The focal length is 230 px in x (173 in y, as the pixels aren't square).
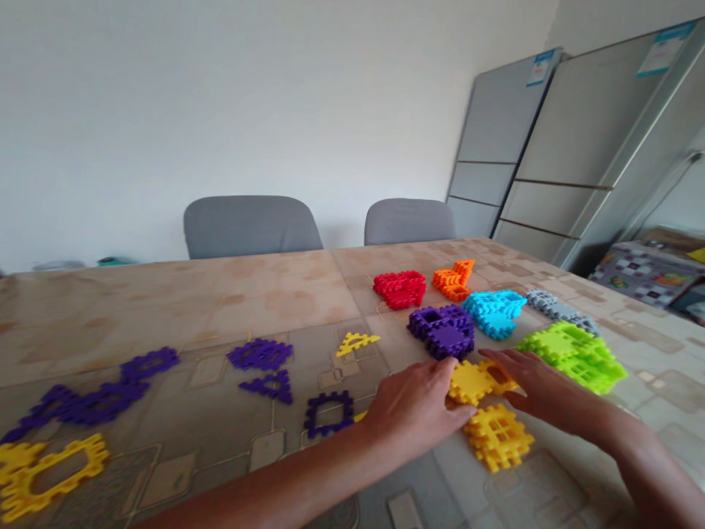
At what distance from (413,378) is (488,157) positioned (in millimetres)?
1781

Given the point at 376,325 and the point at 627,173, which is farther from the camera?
the point at 627,173

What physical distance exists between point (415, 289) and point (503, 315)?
18.6 cm

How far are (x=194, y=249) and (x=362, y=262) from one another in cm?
64.2

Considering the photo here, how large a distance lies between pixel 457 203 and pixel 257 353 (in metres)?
1.897

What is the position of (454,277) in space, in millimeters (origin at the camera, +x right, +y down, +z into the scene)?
(239, 40, 508)

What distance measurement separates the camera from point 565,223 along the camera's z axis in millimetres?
1032

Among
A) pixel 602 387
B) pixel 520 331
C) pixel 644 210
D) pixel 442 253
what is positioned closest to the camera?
pixel 602 387

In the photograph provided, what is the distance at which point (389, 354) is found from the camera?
360mm

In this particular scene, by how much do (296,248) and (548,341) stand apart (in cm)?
88.3

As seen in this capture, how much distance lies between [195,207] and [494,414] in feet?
3.591

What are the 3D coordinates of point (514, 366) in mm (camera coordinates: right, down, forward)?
(193, 163, 244)

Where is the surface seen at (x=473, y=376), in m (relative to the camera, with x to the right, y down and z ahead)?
(0.154, 0.192, 0.274)

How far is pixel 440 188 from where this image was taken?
185.2 cm

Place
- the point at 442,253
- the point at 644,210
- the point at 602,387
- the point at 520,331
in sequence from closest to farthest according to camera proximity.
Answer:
the point at 602,387
the point at 520,331
the point at 442,253
the point at 644,210

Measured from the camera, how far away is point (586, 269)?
1416 mm

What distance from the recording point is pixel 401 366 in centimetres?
33.9

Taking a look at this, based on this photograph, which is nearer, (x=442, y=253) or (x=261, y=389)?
(x=261, y=389)

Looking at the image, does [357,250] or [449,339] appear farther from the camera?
[357,250]

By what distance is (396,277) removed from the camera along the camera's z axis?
19.94 inches

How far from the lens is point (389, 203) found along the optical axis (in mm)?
932

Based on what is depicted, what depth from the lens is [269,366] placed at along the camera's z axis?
36.1 cm

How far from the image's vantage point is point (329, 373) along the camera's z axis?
0.339 m
